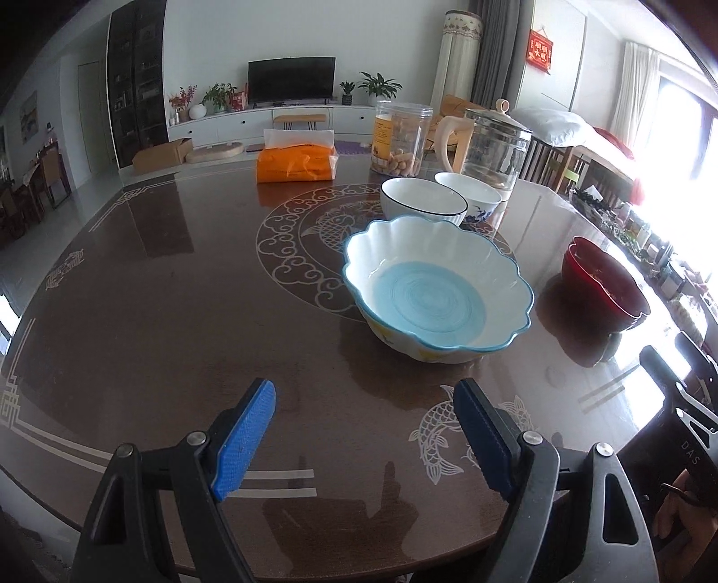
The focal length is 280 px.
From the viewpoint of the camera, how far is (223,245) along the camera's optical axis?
313mm

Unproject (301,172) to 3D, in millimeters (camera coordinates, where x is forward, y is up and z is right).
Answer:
(444, 244, -111)

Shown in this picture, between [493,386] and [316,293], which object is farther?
[316,293]

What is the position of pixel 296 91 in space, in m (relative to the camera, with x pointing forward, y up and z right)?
(2.061, 2.163, -0.660)

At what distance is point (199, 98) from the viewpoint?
71.91 inches

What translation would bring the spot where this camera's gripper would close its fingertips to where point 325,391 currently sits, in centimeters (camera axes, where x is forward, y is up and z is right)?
(7.2, -2.8, -2.8)

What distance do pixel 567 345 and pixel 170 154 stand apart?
302.0 cm

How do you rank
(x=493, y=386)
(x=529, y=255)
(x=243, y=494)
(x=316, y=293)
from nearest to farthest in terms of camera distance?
(x=243, y=494), (x=493, y=386), (x=316, y=293), (x=529, y=255)

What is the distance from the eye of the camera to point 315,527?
0.13 m

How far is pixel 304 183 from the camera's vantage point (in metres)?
0.46

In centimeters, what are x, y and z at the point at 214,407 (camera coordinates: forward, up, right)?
(18.0, -7.6, -11.3)

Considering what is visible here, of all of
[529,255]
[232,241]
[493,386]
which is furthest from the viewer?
[529,255]

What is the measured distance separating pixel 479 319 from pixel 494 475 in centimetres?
20.4

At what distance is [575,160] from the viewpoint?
191.6cm

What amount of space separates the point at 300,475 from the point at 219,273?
228mm

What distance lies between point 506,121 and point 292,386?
0.56m

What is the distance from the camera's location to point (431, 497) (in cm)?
15.2

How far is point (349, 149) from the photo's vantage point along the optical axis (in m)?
2.12

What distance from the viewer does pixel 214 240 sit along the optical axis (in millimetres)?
321

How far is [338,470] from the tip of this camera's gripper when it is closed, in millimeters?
82

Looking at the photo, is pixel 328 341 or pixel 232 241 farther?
pixel 232 241

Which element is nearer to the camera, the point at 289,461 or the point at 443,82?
the point at 289,461

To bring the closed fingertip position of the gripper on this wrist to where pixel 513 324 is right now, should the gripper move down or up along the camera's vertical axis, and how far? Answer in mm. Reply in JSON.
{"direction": "up", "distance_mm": 22}

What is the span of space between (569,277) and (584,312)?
0.05 m

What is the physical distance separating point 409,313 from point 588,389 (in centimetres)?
22.1

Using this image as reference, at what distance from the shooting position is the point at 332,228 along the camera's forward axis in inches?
14.00

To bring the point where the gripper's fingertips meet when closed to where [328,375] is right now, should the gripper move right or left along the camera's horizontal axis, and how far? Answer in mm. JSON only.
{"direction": "left", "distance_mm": 27}
